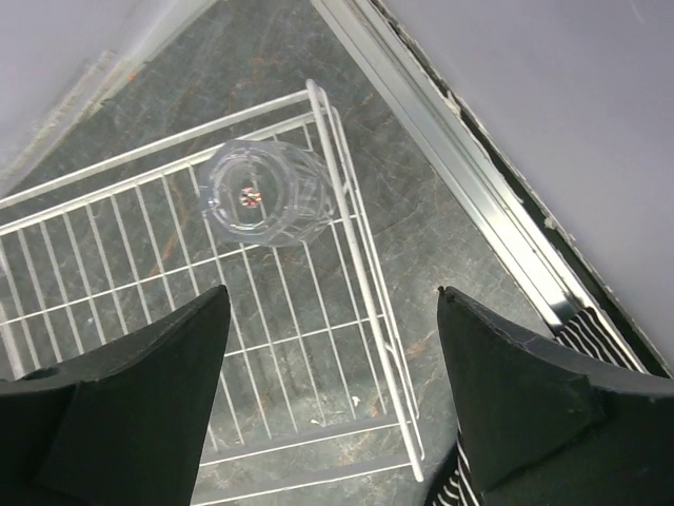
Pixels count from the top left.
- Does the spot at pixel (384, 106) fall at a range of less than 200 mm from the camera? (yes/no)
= No.
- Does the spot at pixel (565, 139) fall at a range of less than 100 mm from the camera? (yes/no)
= No.
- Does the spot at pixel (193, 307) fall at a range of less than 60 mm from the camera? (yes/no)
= No.
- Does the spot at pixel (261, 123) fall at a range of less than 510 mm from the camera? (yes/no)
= Yes.
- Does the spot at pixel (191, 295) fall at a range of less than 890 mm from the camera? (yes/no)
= Yes.
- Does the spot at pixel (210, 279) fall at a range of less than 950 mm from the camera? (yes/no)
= Yes.
